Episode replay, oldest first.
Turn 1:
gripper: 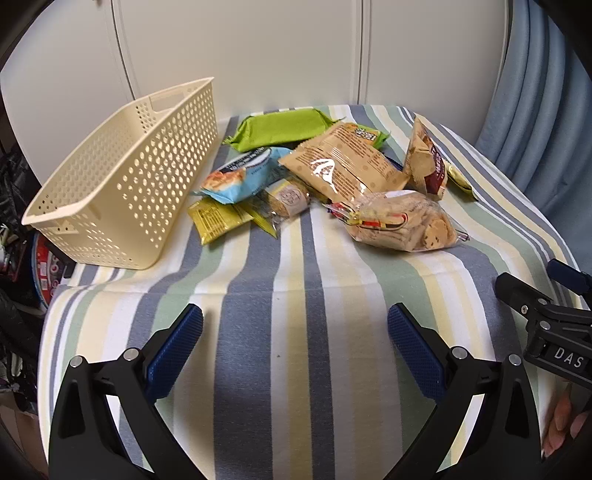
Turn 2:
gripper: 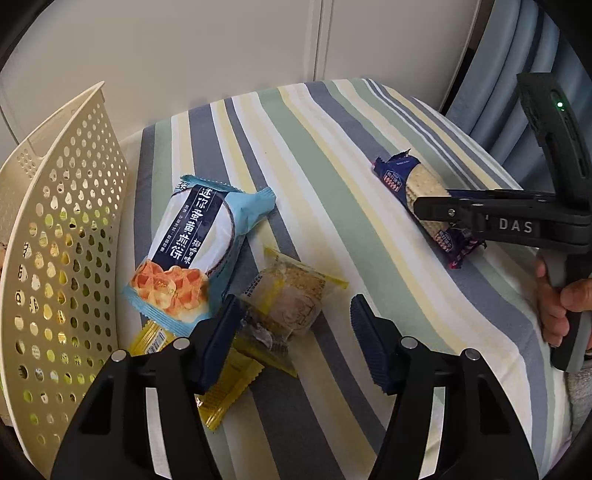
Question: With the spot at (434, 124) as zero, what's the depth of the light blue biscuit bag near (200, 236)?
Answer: -0.147 m

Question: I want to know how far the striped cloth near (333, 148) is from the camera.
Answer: 0.210 m

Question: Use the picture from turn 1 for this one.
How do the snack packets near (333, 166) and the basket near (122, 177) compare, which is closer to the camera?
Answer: The basket

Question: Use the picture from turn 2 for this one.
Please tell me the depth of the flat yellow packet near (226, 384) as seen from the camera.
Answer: 0.104 m

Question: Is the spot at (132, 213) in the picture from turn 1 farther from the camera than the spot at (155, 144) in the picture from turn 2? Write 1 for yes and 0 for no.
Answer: 0

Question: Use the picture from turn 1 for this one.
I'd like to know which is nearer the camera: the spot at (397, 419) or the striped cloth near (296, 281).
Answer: The spot at (397, 419)

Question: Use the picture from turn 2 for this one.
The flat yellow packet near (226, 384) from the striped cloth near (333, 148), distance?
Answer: 0.216 m

